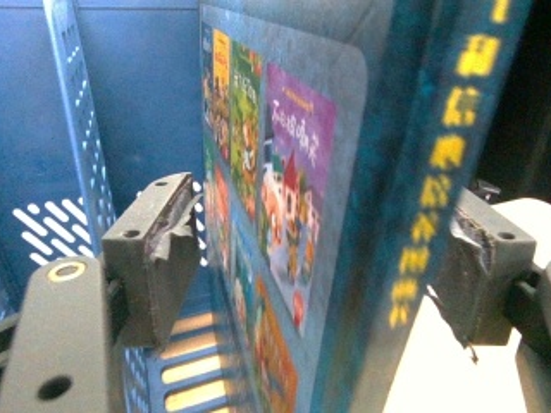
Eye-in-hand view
the point at 420,341 range from camera: 13 inches
the point at 183,164 range from camera: 11 inches
the point at 173,19 range from camera: 9 inches
the point at 23,288 range from camera: 11 inches
the point at 510,93 range from camera: 53 inches
